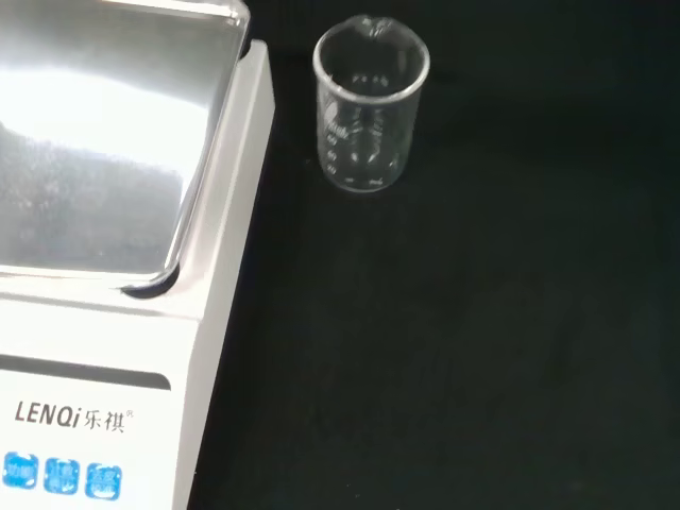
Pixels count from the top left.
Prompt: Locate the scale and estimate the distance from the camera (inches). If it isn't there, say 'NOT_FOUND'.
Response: (118, 213), 10.2 inches

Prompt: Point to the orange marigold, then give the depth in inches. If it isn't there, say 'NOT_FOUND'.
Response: NOT_FOUND

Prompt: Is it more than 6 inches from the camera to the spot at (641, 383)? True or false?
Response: true

